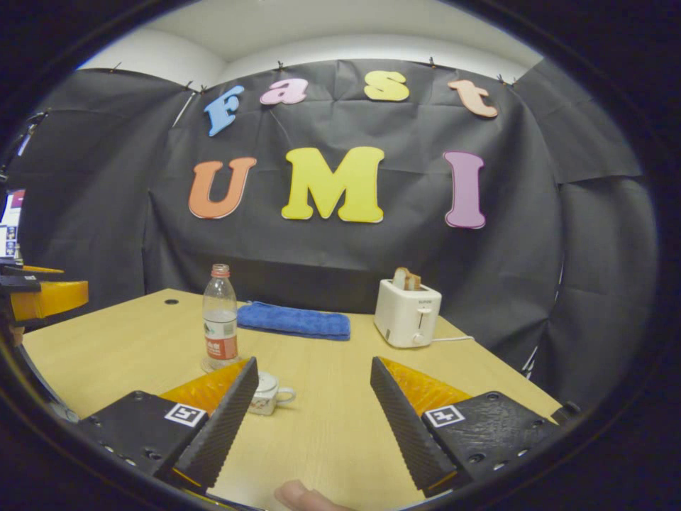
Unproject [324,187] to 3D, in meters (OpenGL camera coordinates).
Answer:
(-0.053, 0.274, -0.775)

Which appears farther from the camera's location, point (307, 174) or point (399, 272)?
point (307, 174)

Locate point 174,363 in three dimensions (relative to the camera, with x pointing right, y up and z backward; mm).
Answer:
(-327, -246, -314)

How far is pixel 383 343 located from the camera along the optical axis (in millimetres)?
564

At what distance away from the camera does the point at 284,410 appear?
26.5 centimetres

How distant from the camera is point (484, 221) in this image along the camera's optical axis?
2.142 ft

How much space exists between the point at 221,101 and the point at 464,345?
1665 mm

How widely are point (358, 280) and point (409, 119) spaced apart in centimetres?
74.3

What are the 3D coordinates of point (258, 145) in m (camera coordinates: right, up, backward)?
(-0.339, 0.540, -0.827)

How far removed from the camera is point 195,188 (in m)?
0.84

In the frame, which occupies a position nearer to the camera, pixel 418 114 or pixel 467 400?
pixel 467 400

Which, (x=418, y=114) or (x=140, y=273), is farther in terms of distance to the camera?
(x=140, y=273)

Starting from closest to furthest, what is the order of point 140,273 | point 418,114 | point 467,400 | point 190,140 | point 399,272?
point 467,400 < point 399,272 < point 418,114 < point 140,273 < point 190,140

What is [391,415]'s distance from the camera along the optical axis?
0.09m

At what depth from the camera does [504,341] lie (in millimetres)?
644

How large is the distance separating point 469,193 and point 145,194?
1425mm

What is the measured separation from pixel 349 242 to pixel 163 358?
66.0cm

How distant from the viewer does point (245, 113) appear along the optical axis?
84.3cm

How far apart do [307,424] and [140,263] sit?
1.11m

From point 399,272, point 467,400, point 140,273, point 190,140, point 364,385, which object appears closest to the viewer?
point 467,400

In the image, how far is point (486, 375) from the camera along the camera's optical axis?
1.180 ft

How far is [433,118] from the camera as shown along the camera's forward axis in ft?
2.29

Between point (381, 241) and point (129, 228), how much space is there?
45.08 inches
